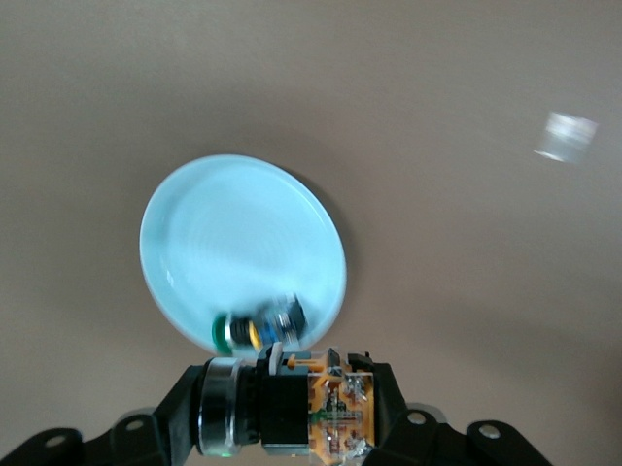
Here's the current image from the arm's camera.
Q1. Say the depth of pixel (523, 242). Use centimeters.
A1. Estimated at 29 cm.

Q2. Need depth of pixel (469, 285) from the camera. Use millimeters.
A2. Around 309 mm.

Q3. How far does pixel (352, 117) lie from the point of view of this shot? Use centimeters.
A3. The depth is 29 cm.

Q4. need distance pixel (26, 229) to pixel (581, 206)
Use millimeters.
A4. The distance is about 499 mm.

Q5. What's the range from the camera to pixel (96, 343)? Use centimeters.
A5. About 41 cm from the camera.

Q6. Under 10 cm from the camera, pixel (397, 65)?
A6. nope

